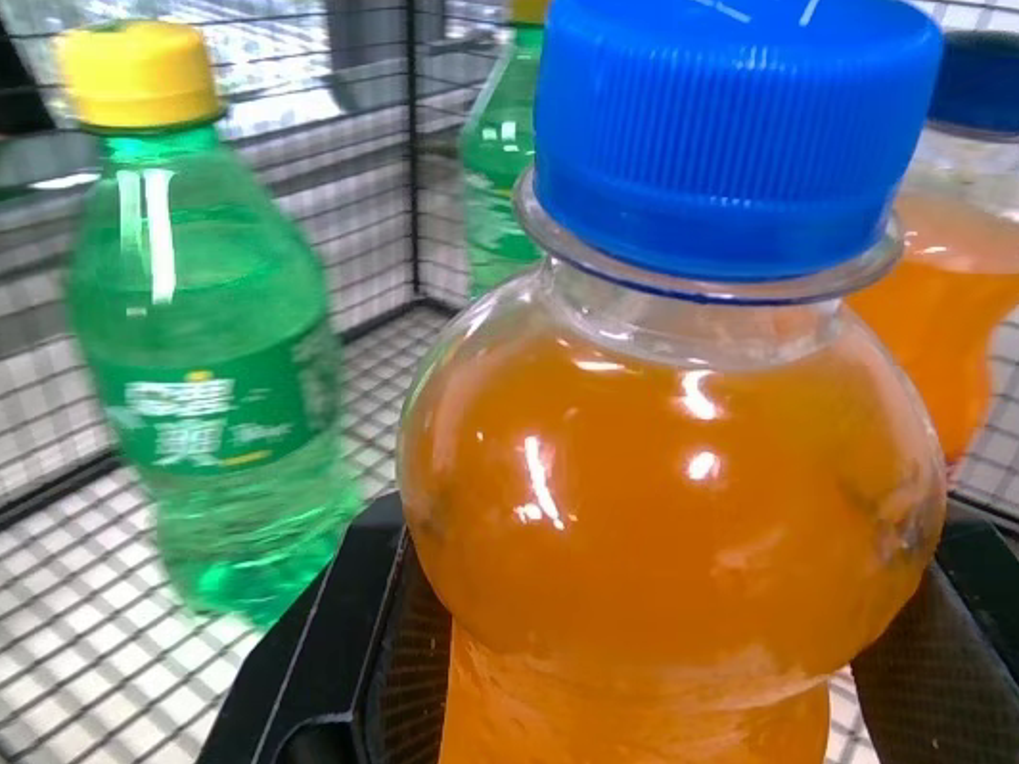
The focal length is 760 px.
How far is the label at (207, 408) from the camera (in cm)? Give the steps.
Real size ≈ 5.5 cm
Edges: (111, 423), (336, 389)
Size in pixels = √((336 - 111)² + (423 - 389)²) = 228 px
Distance = focal length × real size / size in pixels = 760 × 5.5 / 228 = 18.3 cm
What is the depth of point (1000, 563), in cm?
7.0
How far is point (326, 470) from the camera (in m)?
0.215
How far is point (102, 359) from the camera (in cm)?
17.1
